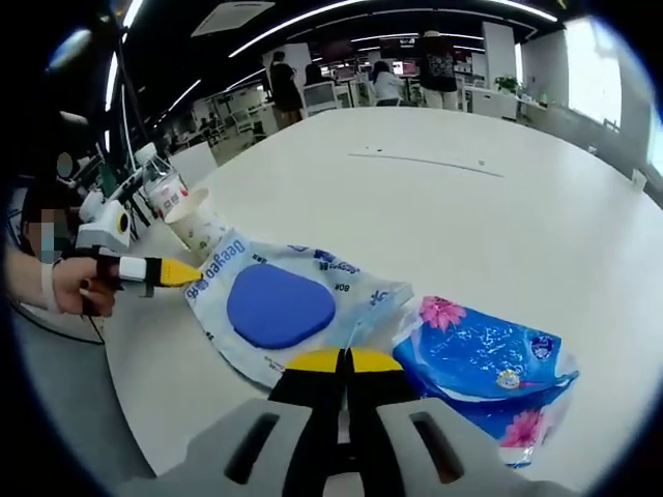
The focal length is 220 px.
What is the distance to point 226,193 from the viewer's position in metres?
0.411

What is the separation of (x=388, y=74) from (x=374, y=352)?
3122 millimetres

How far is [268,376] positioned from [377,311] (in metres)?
0.091

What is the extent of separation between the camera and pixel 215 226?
0.232 meters

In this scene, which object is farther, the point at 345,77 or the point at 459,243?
the point at 345,77

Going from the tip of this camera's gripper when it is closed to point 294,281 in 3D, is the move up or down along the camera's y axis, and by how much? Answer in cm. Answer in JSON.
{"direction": "up", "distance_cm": 3.0}

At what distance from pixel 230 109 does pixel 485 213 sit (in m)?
5.670

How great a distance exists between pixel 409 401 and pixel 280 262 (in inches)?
7.16

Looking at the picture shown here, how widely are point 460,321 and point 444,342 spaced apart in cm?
2.1

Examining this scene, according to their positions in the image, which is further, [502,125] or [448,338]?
[502,125]

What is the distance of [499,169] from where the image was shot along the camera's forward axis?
29.3cm

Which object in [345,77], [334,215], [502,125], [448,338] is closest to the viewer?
[448,338]

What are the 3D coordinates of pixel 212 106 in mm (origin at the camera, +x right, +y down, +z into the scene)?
(-3125, -3581, 3755)

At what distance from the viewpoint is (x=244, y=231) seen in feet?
0.935

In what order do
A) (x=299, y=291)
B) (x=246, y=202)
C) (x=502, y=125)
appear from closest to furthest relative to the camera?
(x=299, y=291) < (x=246, y=202) < (x=502, y=125)

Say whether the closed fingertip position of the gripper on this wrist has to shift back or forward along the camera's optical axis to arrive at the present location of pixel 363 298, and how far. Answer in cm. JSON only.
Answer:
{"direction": "forward", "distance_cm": 3.5}

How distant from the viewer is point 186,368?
0.151m

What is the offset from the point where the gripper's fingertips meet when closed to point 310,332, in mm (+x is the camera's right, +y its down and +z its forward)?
(-34, 4, 26)

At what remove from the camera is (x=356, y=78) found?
2621mm

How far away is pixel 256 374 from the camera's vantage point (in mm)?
134

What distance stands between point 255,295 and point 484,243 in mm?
231

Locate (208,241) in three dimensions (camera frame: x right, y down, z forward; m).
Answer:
(-0.158, -0.013, 0.228)

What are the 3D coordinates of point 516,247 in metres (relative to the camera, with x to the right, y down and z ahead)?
(0.186, -0.005, 0.178)

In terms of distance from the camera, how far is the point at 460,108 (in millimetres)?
1896

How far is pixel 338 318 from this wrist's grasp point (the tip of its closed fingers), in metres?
0.036

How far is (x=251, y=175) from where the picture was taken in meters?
0.446

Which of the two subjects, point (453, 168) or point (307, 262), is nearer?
point (307, 262)
